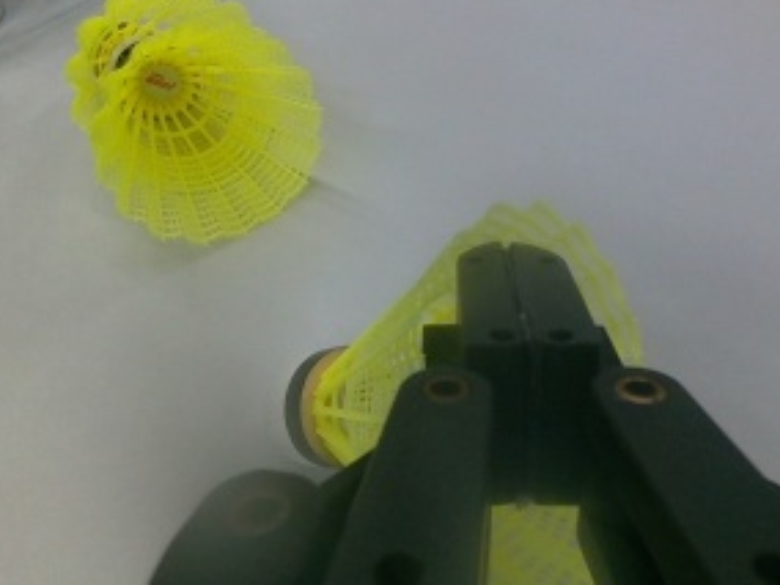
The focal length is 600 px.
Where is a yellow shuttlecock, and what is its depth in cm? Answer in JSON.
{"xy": [196, 111], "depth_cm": 20.7}
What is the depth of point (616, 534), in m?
0.07
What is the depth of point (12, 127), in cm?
22.5
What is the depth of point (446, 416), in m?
0.07
